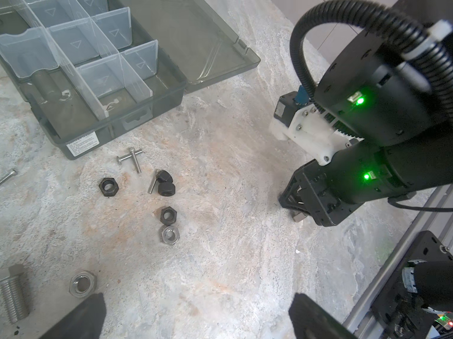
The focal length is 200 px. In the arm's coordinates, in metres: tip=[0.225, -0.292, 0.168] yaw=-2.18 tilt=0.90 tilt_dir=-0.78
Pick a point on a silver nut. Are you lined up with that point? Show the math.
Silver nut: pixel (82, 283)
Where the gripper would land if it went straight down: (168, 292)
Gap right in the picture ≈ -0.093 m
Gap up in the picture ≈ 0.009 m
Picture right, in the arm's axes = (cos(yaw), sin(yaw)) = (cos(-2.18), sin(-2.18)) = (-0.572, -0.820)
Picture up, in the arm's axes = (-sin(yaw), cos(yaw)) = (0.820, -0.572)
Move = gap right * picture right + gap up * picture up = -0.093 * (-0.572, -0.820) + 0.009 * (0.820, -0.572) = (0.061, 0.071) m
New position = tip + move = (0.225, -0.292) + (0.061, 0.071) = (0.286, -0.221) m
Distance to move = sqrt(0.061^2 + 0.071^2) = 0.094 m
Lined up (within 0.02 m)? 0.094 >= 0.02, so no
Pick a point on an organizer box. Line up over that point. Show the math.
Organizer box: pixel (113, 129)
Where the gripper would land if it went straight down: (168, 292)
Gap right in the picture ≈ -0.082 m
Gap up in the picture ≈ 0.179 m
Picture right, in the arm's axes = (cos(yaw), sin(yaw)) = (cos(-2.18), sin(-2.18)) = (-0.572, -0.820)
Picture up, in the arm's axes = (-sin(yaw), cos(yaw)) = (0.820, -0.572)
Move = gap right * picture right + gap up * picture up = -0.082 * (-0.572, -0.820) + 0.179 * (0.820, -0.572) = (0.194, -0.035) m
New position = tip + move = (0.225, -0.292) + (0.194, -0.035) = (0.419, -0.327) m
Distance to move = sqrt(0.194^2 + (-0.035)^2) = 0.197 m
Lined up already (within 0.02 m)? 0.197 >= 0.02, so no
